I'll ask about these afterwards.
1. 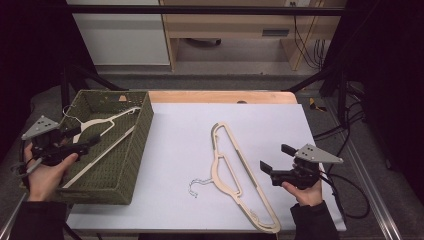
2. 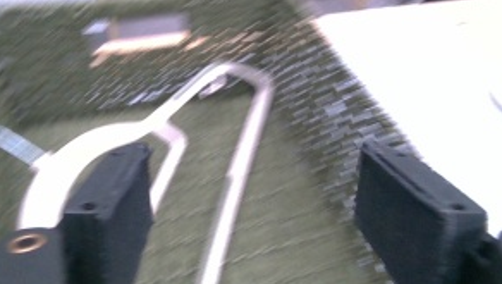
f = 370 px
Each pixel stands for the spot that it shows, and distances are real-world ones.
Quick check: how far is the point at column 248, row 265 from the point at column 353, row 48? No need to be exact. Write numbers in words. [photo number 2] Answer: Thirty-three centimetres
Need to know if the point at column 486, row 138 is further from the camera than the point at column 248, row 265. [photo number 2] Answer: Yes
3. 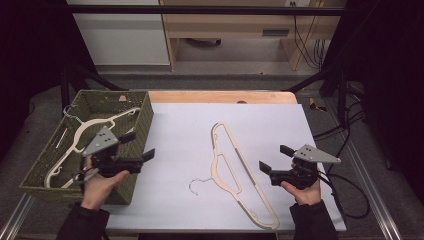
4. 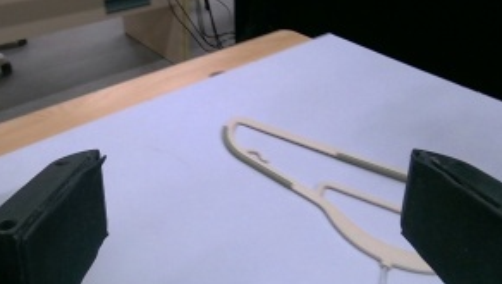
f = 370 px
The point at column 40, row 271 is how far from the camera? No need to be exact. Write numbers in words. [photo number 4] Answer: Six centimetres
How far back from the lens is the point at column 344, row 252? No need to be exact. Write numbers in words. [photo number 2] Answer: Twenty-nine centimetres
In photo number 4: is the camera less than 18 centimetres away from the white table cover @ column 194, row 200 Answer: No
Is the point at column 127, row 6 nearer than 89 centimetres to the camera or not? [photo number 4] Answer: No
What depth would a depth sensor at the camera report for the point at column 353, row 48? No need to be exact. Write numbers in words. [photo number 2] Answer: Forty-nine centimetres
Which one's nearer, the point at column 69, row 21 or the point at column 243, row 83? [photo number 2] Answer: The point at column 69, row 21
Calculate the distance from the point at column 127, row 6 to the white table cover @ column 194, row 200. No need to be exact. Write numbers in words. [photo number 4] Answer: One hundred thirty-eight centimetres
